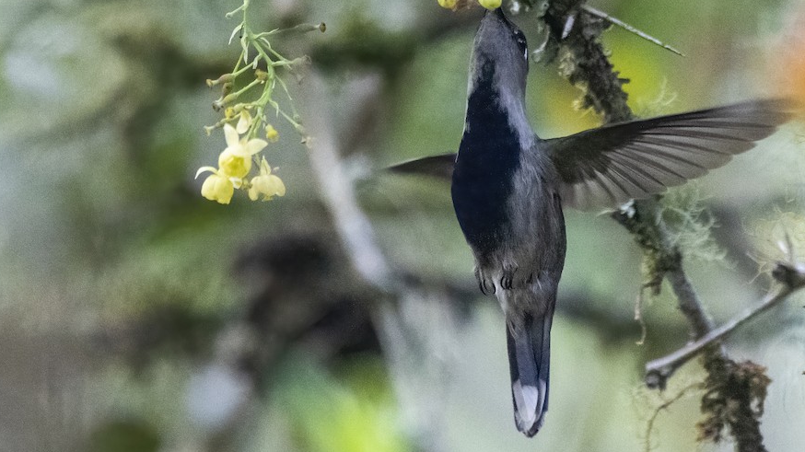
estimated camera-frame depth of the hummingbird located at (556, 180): 15.1 inches
